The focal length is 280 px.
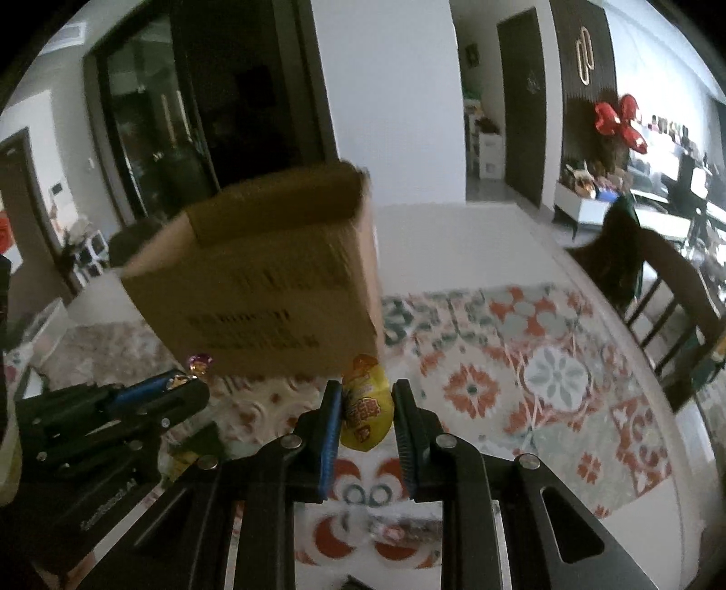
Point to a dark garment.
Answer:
(624, 254)

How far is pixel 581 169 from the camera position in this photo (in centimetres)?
148.2

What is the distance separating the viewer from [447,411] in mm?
217

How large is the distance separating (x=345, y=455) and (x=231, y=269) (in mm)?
163

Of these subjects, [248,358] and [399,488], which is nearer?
[399,488]

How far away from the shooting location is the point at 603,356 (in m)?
0.219

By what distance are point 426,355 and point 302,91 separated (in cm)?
141.6

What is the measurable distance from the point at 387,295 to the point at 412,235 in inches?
6.40

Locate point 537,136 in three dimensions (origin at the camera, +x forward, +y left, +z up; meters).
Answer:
(1.882, -1.598, 1.658)

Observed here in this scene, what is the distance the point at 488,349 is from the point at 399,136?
1159 millimetres

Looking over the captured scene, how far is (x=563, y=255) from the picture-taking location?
35.8cm

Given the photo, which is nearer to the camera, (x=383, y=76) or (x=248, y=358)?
(x=248, y=358)

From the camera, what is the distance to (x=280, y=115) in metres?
1.144

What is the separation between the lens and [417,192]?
4.116 feet

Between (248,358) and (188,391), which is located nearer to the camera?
(188,391)

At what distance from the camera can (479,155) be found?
2741 mm

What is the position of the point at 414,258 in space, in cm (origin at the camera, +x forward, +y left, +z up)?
(39.5, -6.7, 7.7)

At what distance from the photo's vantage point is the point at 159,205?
4.489ft
